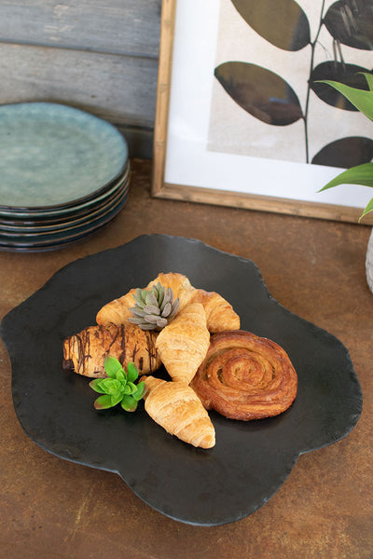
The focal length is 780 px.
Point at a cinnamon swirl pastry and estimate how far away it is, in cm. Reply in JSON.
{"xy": [245, 376], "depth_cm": 80.3}
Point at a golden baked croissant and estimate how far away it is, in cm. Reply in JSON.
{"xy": [184, 294], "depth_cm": 87.3}
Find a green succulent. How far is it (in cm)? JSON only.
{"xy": [118, 387], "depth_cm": 77.7}
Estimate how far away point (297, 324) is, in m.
0.886
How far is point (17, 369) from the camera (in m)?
0.808
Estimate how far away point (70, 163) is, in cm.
105.7
